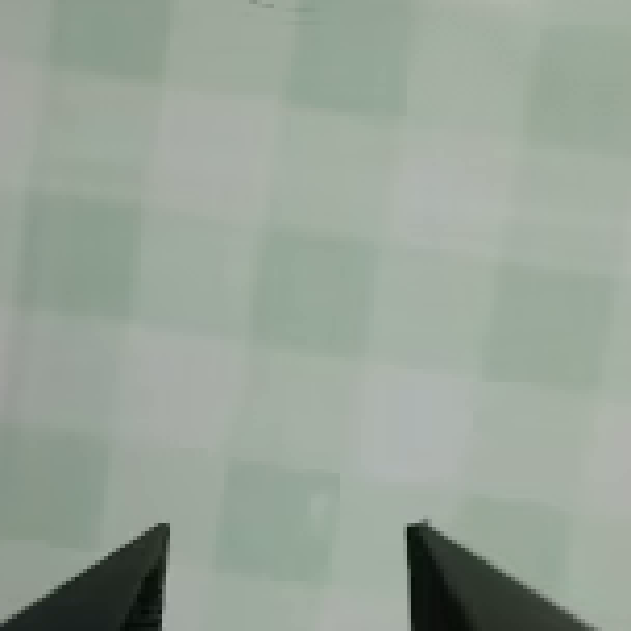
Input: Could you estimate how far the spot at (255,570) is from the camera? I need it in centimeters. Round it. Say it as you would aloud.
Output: thirty-three centimetres
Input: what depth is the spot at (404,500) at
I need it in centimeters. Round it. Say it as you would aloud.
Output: thirty-three centimetres
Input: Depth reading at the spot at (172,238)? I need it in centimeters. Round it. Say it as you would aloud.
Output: thirty-three centimetres
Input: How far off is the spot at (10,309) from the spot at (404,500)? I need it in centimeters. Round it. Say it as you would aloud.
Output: fifteen centimetres
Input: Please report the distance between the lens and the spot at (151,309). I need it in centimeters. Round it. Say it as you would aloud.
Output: thirty-three centimetres
